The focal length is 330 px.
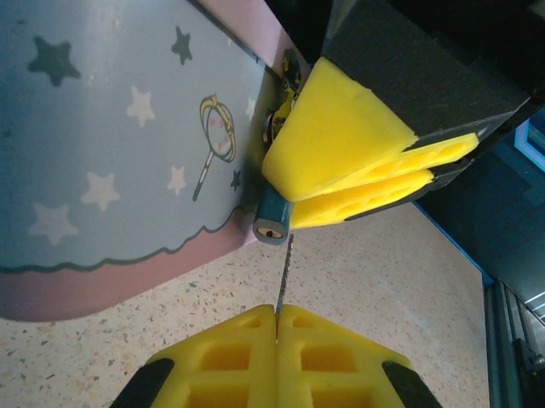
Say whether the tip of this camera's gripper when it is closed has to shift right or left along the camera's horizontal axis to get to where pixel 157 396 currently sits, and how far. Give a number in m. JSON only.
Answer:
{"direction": "left", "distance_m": 0.020}

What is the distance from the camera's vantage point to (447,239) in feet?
2.15

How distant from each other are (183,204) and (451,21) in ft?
0.34

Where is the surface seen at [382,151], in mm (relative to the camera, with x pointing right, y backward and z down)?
(29, -86, -13)

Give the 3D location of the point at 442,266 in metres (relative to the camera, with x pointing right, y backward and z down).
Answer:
(0.271, -0.526, 0.101)

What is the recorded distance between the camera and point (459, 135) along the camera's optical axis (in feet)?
0.30

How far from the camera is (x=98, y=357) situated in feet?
0.50

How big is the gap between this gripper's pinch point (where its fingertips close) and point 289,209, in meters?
0.03

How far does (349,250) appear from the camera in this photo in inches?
14.77

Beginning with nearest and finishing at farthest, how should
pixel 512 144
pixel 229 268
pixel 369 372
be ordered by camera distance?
pixel 369 372 → pixel 229 268 → pixel 512 144

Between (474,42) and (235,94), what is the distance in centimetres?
8.1

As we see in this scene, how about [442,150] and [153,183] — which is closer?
[153,183]

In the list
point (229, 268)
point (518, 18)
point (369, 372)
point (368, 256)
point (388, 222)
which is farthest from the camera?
point (388, 222)

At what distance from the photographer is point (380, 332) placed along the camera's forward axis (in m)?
0.30

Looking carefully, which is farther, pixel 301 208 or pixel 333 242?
pixel 333 242

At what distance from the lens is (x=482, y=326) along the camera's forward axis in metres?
0.45

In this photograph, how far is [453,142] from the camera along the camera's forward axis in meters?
0.10

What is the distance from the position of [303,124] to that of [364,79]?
0.79 inches

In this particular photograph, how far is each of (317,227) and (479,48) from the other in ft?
0.89

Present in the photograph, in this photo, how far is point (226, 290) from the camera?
22.7cm

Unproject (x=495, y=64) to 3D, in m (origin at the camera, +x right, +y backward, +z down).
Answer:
(0.070, -0.102, -0.044)

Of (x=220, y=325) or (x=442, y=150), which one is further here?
(x=442, y=150)

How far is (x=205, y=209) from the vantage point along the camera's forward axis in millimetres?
83

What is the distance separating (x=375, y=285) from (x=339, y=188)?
28.9cm

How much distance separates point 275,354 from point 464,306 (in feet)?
1.63

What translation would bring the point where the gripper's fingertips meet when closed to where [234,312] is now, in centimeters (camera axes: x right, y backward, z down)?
(-2.6, -12.6, 3.8)

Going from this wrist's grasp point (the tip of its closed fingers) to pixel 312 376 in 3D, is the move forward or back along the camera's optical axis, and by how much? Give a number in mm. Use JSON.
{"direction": "back", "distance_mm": 33}
